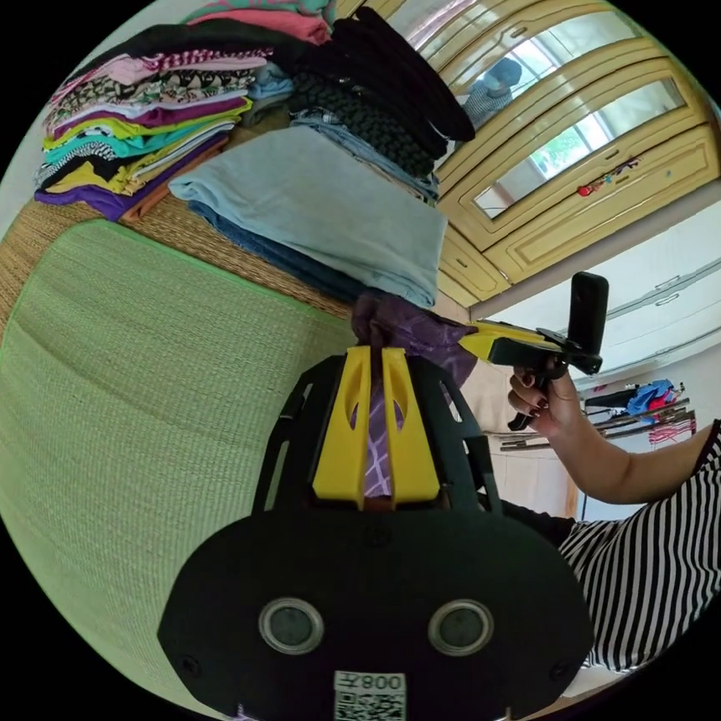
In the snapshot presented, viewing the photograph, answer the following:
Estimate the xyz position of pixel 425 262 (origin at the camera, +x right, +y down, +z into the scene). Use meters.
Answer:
(0.104, -0.159, 0.354)

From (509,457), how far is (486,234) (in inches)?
56.61

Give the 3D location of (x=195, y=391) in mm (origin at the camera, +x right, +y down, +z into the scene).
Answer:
(-180, 34, 222)

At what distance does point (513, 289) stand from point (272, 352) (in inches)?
57.17

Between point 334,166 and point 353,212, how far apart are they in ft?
0.385

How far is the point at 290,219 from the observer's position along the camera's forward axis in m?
0.263

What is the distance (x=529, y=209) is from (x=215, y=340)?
118.5 cm

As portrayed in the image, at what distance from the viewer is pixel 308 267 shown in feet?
1.004

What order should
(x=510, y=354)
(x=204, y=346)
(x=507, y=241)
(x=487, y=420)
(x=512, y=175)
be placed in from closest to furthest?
(x=510, y=354), (x=204, y=346), (x=512, y=175), (x=507, y=241), (x=487, y=420)

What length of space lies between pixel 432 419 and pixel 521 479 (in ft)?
6.507

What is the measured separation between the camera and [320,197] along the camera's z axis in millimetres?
290

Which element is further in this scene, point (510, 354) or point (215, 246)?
point (215, 246)

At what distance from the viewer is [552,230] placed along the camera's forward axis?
2.497ft

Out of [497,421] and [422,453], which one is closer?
[422,453]

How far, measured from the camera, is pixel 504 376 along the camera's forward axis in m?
1.575

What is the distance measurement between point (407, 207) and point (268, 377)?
14.35 inches

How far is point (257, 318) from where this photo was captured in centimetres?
28.2

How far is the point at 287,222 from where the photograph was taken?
0.260m

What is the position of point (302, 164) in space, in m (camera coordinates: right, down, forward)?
(-0.098, -0.306, 0.291)

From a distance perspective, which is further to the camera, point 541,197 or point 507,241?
point 507,241

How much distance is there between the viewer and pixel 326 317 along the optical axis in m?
0.335

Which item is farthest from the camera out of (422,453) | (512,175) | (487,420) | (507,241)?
(487,420)

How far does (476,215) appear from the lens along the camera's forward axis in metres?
0.831
